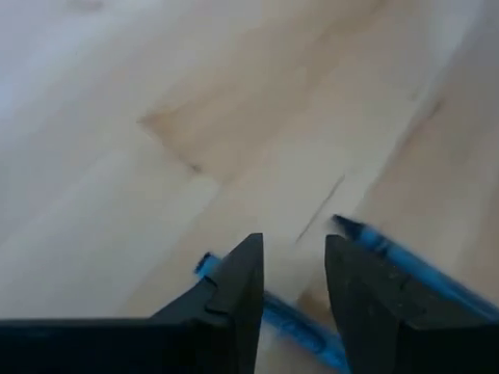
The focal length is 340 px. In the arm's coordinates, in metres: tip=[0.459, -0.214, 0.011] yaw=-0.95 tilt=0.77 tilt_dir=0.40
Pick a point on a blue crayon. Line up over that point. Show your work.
Blue crayon: pixel (362, 234)
Spot straight below the gripper: (288, 254)
Offset right in the image ~ 0.025 m
Offset up in the image ~ 0.007 m
Image right, in the arm's axes = (cos(yaw), sin(yaw)) = (cos(-0.95), sin(-0.95)) = (0.582, -0.813)
Image up, in the arm's axes = (-sin(yaw), cos(yaw)) = (0.813, 0.582)
Move = offset right * image right + offset up * image up = 0.025 * (0.582, -0.813) + 0.007 * (0.813, 0.582) = (0.020, -0.016) m
New position = tip + move = (0.459, -0.214) + (0.020, -0.016) = (0.479, -0.230) m
Length of the move = sqrt(0.020**2 + (-0.016)**2) = 0.026 m
Lined up to begin with (within 0.02 m)? 0.026 >= 0.02, so no
